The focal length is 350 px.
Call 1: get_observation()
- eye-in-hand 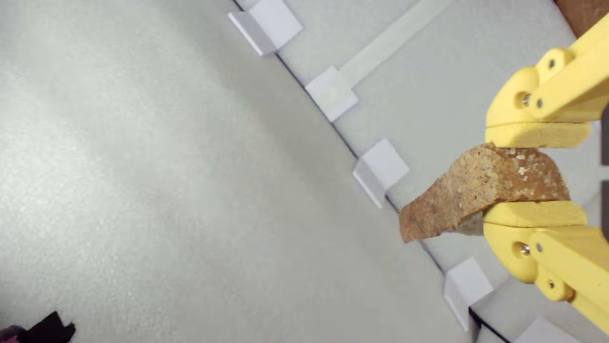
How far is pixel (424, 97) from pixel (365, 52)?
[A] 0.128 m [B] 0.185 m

[A]

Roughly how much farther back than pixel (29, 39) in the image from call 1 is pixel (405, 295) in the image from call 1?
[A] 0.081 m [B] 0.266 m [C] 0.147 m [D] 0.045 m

[C]

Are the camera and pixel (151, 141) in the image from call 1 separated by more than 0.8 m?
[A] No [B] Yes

[A]

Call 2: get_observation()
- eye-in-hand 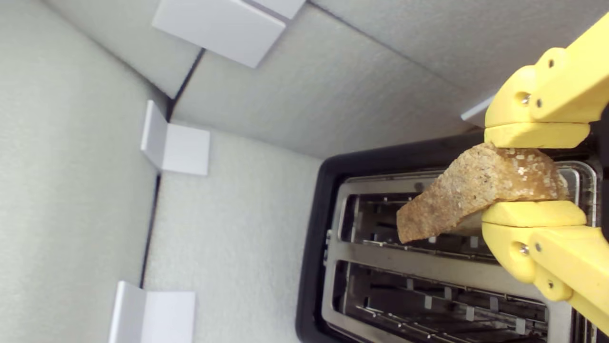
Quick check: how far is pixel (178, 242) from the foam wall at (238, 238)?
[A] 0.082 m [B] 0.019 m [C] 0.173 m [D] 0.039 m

[A]

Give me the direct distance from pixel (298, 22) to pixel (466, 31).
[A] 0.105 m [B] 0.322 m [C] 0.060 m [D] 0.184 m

[D]

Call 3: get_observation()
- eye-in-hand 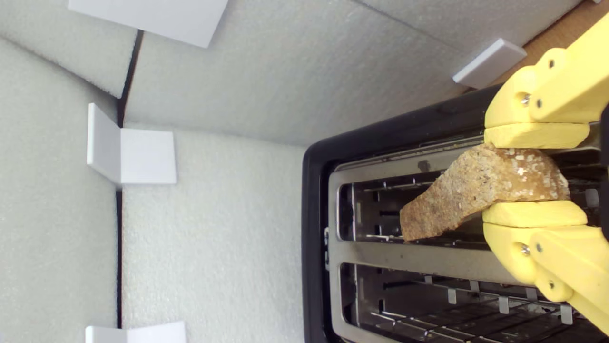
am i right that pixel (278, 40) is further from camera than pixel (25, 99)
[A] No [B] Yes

[B]

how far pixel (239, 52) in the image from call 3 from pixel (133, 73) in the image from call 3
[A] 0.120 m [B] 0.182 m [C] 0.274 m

[A]

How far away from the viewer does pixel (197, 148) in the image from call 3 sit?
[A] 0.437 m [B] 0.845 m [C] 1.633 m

[A]

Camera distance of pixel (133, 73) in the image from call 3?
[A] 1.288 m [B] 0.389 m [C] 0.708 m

[B]

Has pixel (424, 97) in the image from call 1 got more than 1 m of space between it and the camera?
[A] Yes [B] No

[B]

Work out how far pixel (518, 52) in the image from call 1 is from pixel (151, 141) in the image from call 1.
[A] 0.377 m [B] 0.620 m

[B]

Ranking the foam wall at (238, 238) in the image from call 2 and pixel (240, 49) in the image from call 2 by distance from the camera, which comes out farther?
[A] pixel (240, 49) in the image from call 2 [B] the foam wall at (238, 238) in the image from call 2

[B]

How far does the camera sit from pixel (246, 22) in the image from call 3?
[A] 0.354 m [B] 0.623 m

[A]

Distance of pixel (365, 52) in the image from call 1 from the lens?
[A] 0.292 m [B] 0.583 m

[B]

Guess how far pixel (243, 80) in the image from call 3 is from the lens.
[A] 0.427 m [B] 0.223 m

[A]

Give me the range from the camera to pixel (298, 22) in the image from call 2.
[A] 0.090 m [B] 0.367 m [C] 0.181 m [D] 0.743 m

[B]

